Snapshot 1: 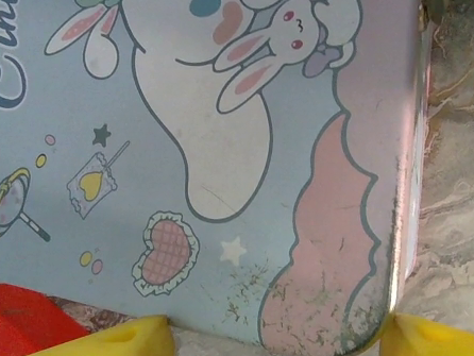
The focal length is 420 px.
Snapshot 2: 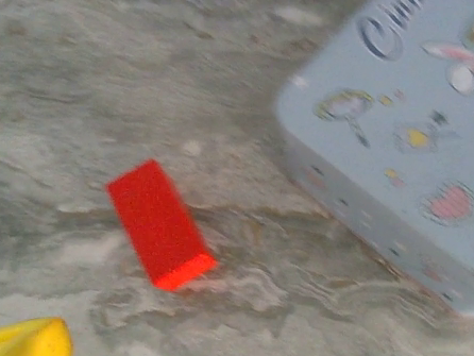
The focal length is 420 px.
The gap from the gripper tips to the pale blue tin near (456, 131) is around 11cm.
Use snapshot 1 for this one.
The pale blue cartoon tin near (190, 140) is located 5cm from the end effector's fingertips.
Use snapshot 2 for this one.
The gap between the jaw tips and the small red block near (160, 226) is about 12cm.
